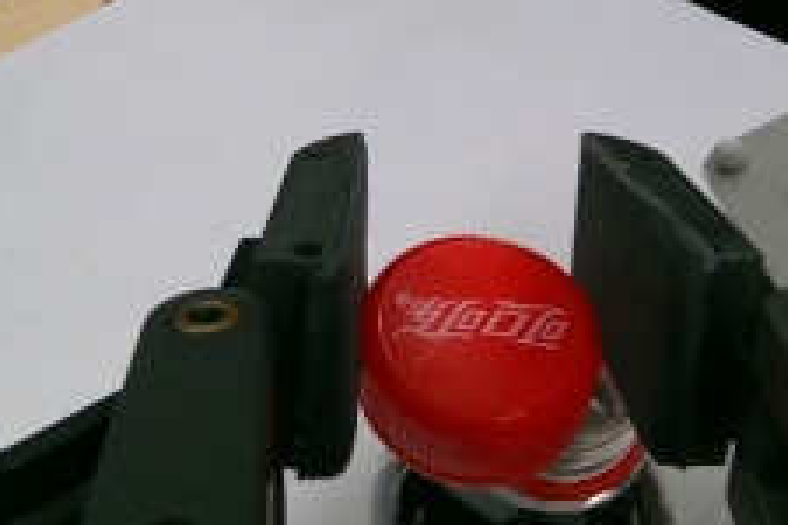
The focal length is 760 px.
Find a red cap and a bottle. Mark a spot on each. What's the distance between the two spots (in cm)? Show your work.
Red cap: pixel (478, 320), depth ~ 9.4 cm
Bottle: pixel (520, 519), depth ~ 13.3 cm
Offset in the image plane ~ 4.3 cm
Depth offset = 13.3 - 9.4 = 3.9 cm
Distance = sqrt(offset in the image plane**2 + depth offset**2) = sqrt(4.3**2 + 3.9**2) = 5.8 cm
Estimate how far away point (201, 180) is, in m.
0.391
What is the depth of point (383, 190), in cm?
39.1
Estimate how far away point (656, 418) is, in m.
0.087
